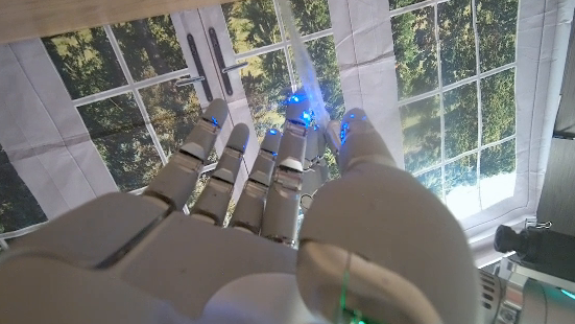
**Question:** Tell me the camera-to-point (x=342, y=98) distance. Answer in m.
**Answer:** 0.589

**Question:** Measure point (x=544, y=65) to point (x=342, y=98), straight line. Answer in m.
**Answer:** 0.607

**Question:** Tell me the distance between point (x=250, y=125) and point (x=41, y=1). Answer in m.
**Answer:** 0.360

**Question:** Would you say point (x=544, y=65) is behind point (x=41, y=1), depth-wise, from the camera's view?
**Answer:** yep

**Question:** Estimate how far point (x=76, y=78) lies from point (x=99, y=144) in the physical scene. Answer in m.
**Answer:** 0.120

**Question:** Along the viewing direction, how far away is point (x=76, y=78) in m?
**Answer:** 0.441

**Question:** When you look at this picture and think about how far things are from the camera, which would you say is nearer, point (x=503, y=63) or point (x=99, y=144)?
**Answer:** point (x=99, y=144)

